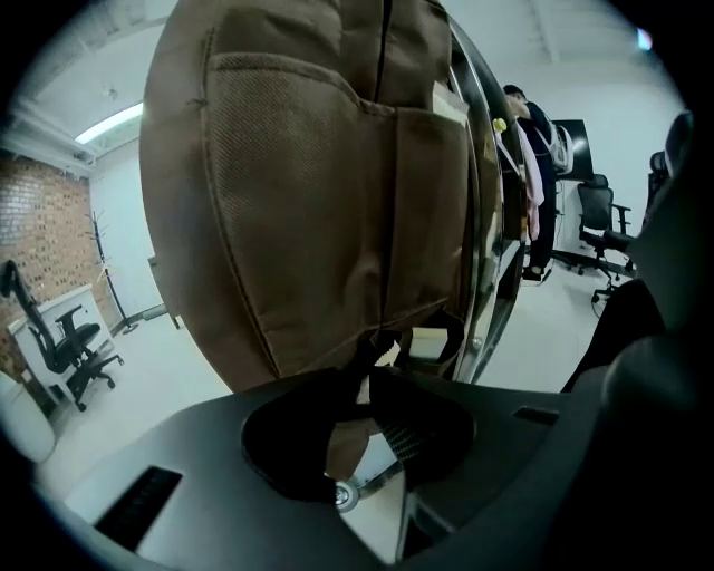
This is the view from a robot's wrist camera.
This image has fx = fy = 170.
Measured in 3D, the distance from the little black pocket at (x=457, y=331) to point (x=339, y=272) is 0.16 m.
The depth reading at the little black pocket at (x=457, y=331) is 0.18 m.
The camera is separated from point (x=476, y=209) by 0.17 m.
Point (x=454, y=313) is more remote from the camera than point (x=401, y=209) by 0.12 m.
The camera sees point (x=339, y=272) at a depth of 0.12 m.
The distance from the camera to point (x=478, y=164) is 0.15 m.
